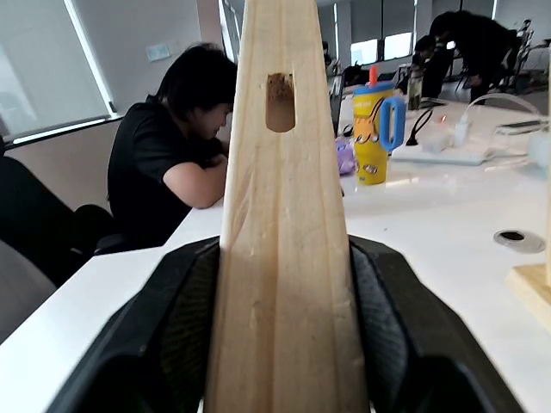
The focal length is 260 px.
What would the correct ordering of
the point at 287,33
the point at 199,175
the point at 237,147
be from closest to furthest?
the point at 237,147 < the point at 287,33 < the point at 199,175

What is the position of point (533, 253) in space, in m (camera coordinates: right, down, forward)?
(0.326, 0.036, 0.336)

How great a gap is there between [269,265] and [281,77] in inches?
3.13

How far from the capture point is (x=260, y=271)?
0.238 feet

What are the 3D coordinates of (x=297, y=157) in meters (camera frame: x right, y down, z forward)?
(0.005, -0.023, 0.087)

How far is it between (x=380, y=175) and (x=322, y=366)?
63.0cm

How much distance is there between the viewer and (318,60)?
0.110m

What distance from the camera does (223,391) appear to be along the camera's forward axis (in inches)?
2.40

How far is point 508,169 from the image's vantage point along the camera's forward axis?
577mm

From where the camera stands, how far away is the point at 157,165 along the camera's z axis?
0.703 m

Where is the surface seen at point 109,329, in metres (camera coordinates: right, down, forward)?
(-0.034, 0.021, 0.052)

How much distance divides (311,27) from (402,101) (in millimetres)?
489

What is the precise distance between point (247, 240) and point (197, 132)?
0.905 m

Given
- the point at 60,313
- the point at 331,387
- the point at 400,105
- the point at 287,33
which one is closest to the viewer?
the point at 331,387

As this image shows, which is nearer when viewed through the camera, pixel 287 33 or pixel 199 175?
pixel 287 33

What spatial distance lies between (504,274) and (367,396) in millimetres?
359

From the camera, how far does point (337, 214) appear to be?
0.081m

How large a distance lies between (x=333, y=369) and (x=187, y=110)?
904mm

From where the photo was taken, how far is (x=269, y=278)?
7.2cm

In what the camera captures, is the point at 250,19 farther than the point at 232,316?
Yes

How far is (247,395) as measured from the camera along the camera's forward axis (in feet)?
0.197

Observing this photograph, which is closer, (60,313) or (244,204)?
(244,204)

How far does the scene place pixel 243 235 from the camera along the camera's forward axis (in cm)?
7.6
